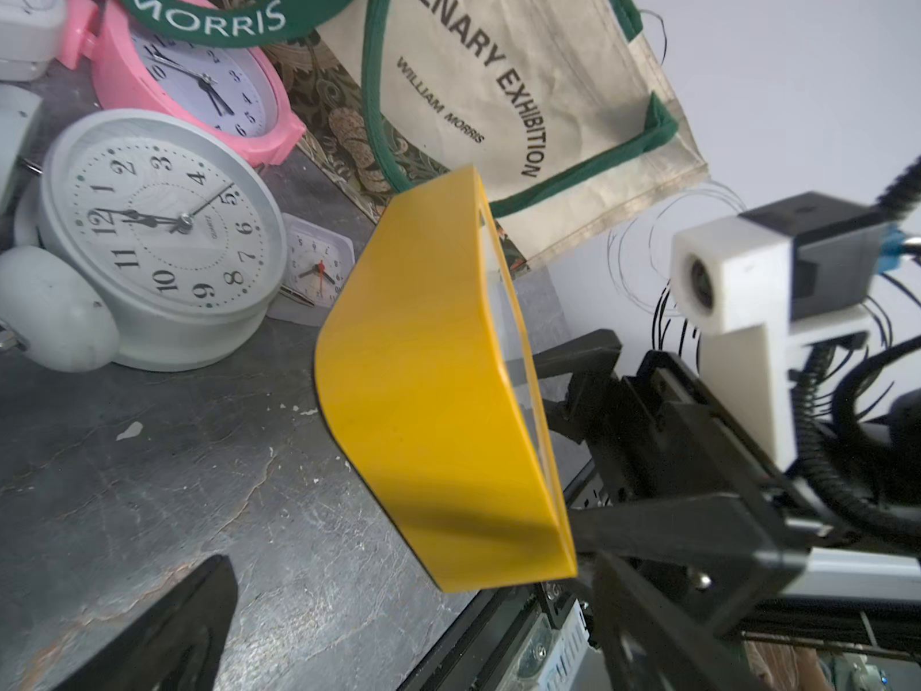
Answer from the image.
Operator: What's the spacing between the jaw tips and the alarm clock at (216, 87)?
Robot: 29.3 cm
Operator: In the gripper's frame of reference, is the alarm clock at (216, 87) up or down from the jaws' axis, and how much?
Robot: up by 11.7 cm
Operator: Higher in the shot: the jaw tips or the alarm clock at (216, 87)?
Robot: the alarm clock at (216, 87)
